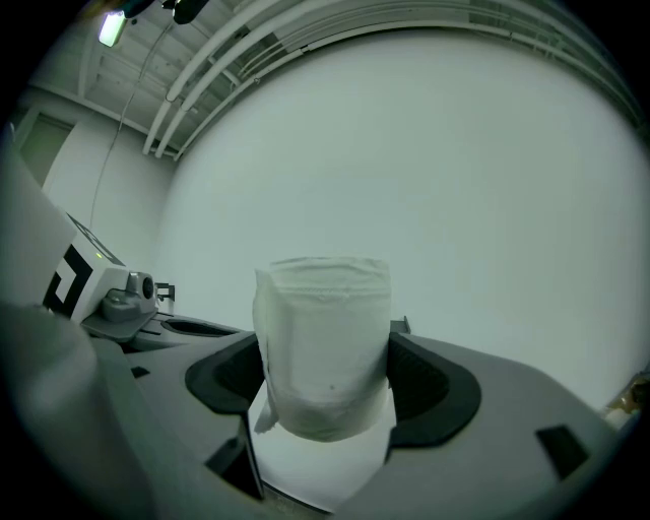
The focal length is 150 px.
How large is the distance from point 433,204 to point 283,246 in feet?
1.106

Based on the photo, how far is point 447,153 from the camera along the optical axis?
0.237 meters

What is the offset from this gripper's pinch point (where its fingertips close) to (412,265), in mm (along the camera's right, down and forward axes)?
(159, -40, 143)

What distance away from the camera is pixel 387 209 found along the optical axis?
11.03 inches

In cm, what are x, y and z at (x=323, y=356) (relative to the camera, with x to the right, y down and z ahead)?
(-0.1, 4.8, 6.6)

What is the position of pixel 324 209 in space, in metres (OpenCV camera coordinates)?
(-0.004, -0.109, 0.337)

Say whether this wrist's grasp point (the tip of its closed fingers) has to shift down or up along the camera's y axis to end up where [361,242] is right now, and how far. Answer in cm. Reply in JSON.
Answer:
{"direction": "up", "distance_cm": 8.4}

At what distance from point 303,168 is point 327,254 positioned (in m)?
0.257

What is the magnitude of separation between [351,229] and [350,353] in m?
0.263

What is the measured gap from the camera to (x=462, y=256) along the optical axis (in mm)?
213

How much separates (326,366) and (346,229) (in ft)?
0.891

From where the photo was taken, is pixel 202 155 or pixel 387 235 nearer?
pixel 387 235

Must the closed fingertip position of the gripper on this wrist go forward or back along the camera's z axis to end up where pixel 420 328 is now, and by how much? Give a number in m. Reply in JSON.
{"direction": "forward", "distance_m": 0.122}

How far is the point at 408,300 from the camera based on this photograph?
24.4 centimetres

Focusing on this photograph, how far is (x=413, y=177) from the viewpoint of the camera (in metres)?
0.265

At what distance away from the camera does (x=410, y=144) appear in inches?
10.74

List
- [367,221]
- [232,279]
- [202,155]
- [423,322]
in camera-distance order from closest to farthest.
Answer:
[423,322] < [367,221] < [232,279] < [202,155]

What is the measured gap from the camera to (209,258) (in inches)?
20.62

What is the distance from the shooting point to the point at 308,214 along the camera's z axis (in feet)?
1.160

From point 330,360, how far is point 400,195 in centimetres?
30.5

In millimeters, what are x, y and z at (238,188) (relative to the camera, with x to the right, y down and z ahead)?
(-333, -263, 505)

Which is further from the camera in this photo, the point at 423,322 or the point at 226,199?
the point at 226,199

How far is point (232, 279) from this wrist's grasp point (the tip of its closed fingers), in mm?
446

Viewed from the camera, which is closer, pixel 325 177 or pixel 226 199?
pixel 325 177

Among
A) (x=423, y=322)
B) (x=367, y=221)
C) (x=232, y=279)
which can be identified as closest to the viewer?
(x=423, y=322)

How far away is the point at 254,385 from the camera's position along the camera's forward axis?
0.061 m

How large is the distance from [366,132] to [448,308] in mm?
435
